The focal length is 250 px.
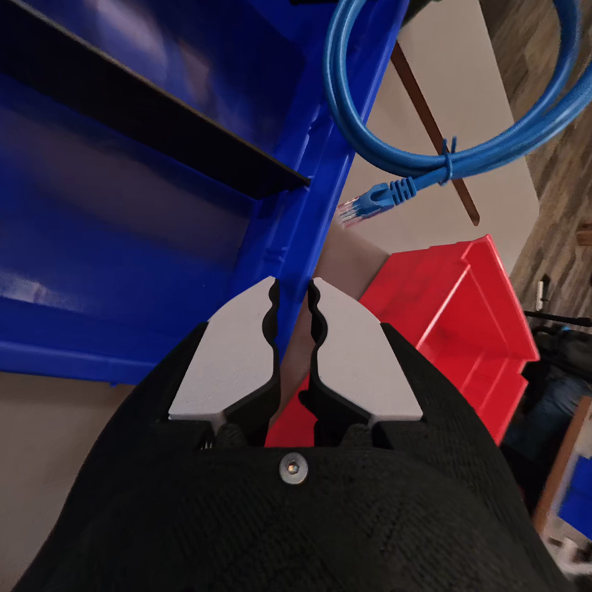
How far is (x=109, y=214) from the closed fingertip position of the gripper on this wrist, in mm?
133

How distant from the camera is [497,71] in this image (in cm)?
35.0

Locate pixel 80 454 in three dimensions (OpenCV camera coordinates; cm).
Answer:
(-15.5, 11.4, 17.9)

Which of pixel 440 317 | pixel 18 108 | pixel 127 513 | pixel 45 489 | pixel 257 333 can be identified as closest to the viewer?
pixel 127 513

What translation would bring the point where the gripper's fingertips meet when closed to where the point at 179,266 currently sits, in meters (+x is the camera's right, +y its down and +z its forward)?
(-0.088, -0.015, 0.044)

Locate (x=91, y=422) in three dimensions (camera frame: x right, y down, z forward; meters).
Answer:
(-0.148, 0.092, 0.180)

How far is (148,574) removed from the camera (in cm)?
3.8

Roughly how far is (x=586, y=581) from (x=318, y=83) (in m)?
2.375

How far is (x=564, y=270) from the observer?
2.517m

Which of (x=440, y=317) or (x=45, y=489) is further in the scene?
(x=440, y=317)

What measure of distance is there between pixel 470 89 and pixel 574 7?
287mm

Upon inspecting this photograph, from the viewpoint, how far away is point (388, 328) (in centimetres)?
9.2

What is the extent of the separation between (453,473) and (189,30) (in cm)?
26.6

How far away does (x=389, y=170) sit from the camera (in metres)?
0.123

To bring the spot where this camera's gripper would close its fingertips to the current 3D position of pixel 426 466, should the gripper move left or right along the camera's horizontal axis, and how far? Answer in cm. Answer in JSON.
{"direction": "right", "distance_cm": 2.7}

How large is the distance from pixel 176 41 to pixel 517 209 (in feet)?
1.790

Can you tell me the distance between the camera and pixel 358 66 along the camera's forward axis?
14.3cm

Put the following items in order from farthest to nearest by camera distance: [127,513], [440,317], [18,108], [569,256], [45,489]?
[569,256], [440,317], [45,489], [18,108], [127,513]

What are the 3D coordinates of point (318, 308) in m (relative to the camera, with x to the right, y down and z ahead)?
(0.009, 0.005, 0.102)

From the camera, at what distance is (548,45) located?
1744 millimetres

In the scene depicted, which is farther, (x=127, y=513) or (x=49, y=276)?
(x=49, y=276)

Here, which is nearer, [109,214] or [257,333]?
[257,333]

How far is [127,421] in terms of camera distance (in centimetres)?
6.2

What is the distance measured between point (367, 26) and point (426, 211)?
22.4 centimetres

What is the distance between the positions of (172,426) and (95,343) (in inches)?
4.60

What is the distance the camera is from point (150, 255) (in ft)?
0.589

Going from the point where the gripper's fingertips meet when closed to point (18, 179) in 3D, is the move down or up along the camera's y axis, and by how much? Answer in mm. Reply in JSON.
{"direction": "up", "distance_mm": 59}
